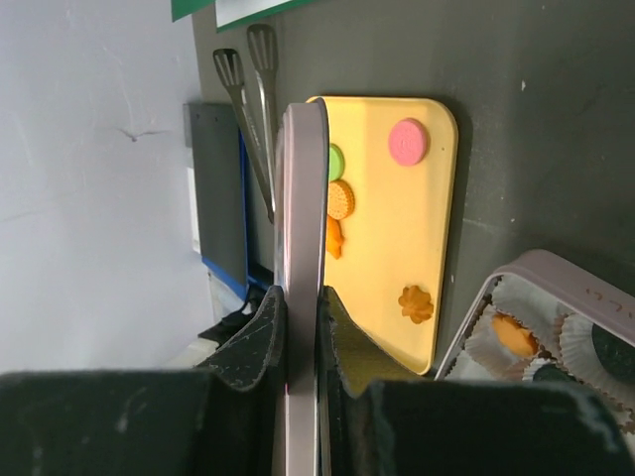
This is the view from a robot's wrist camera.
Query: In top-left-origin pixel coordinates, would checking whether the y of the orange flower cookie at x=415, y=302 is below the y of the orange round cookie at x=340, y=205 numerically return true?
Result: No
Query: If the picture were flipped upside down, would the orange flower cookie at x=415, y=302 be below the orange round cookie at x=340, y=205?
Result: No
